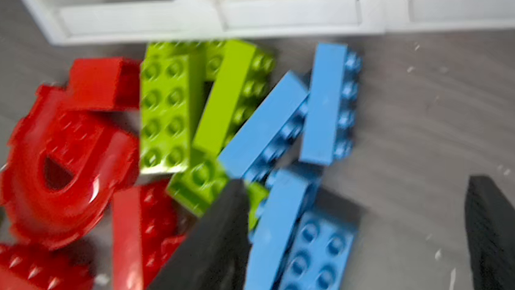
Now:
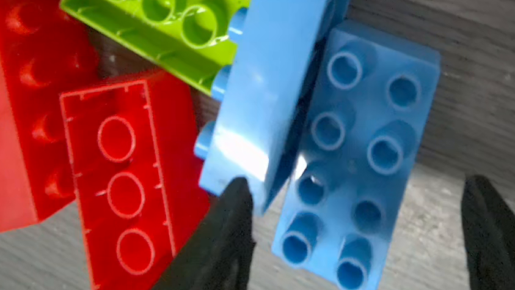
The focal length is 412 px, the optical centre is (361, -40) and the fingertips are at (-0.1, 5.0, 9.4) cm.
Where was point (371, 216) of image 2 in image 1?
out of view
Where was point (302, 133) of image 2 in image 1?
[284, 269]
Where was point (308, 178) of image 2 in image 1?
out of view
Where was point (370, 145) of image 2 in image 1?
[316, 277]
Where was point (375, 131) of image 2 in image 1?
[319, 269]
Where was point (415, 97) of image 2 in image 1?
[339, 250]
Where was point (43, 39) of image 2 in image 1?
[158, 208]
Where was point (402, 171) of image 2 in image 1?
out of view
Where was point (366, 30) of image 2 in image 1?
[321, 214]
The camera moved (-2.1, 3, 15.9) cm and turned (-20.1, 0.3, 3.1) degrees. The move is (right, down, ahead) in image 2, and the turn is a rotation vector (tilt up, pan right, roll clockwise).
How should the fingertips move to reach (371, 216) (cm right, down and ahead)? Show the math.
In image 1: out of view, so can't triangulate
Depth by eye ≈ 11.3 cm
Right of the camera ≈ 0.3 cm
Down from the camera ≈ 6.6 cm
Offset = (right, down, depth) - fingertips = (0.3, 6.6, 11.3) - (-0.1, 5.0, 9.4) = (0.4, 1.6, 1.9) cm
Would closing now pinch that exact spot? no
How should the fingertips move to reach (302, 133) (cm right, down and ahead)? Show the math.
In image 1: (284, 269)
Lens distortion: small, but non-square pixels can throw off triangulation
Depth by eye ≈ 11.5 cm
Right of the camera ≈ -1.6 cm
Down from the camera ≈ 4.5 cm
Offset = (right, down, depth) - fingertips = (-1.6, 4.5, 11.5) - (-0.1, 5.0, 9.4) = (-1.5, -0.5, 2.1) cm
Would closing now pinch that exact spot? no
